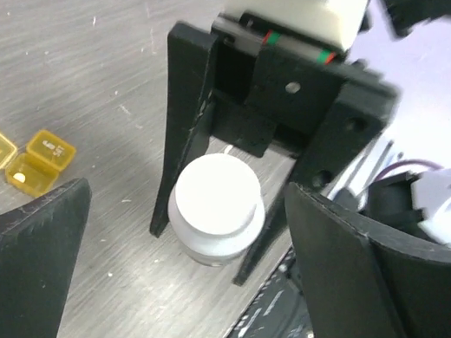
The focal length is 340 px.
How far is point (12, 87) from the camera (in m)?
0.359
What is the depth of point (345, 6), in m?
0.133
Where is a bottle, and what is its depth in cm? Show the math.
Location: (215, 200)
Edge pixels: (192, 161), (242, 253)
Span in pixels = sqrt((242 - 192)^2 + (253 - 161)^2) = 105 px
Actual span: about 5.2 cm
Distance from the camera = focal length * actual span / span in pixels = 340 * 5.2 / 105 = 16.8 cm
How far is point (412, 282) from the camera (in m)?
0.065
